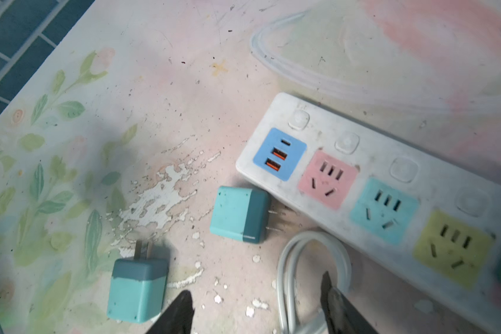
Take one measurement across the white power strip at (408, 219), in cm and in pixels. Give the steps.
Physical size ≈ 8.2 cm
Opposite edges: (380, 264), (445, 161)
Size in pixels = sqrt((445 - 380)^2 + (264 - 161)^2) = 122 px
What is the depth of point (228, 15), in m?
0.263
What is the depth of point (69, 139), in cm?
27.0
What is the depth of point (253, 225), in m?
0.163
